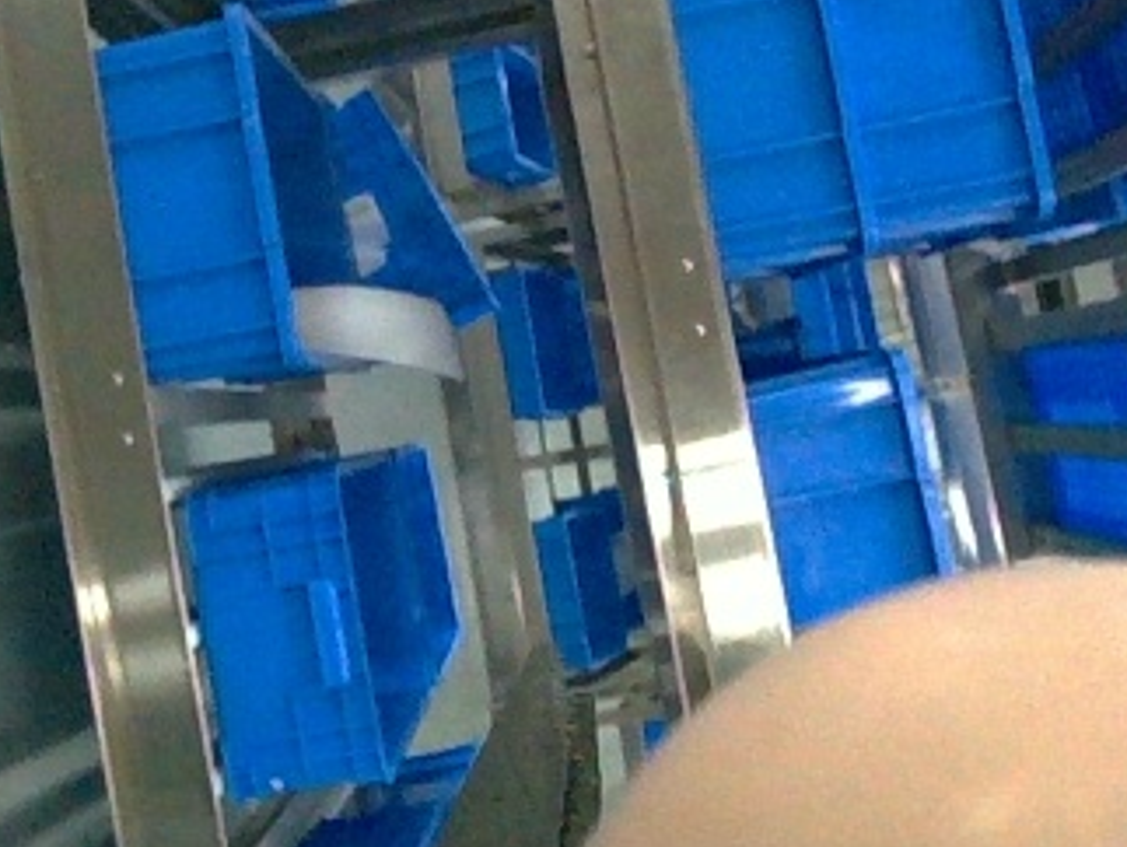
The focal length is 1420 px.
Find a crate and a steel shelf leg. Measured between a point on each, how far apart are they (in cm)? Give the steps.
Crate: at (222, 166), depth ≈ 130.7 cm
Steel shelf leg: at (152, 722), depth ≈ 128.9 cm
Difference in the image plane ≈ 51.4 cm
Depth difference = 130.7 - 128.9 = 1.8 cm
Distance = √(difference in the image plane² + depth difference²) = √(51.4² + 1.8²) = 51.4 cm
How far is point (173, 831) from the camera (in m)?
1.286
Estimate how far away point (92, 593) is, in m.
1.276
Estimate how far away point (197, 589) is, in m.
1.391
